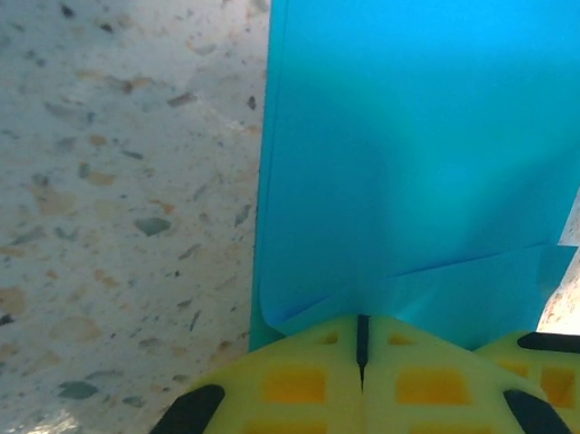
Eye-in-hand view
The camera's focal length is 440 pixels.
Question: Vertical offset of the turquoise sheet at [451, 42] w.r.t. gripper axis, end-effector frame. Report lengths in inches.
Answer: Up by 2.3 in.

Question: The turquoise sheet left of the gripper?
Answer: Nope.

Question: Determine if the end effector, advanced 0.95 in along its pointing direction, would still be short of the turquoise sheet.
Answer: Nope.

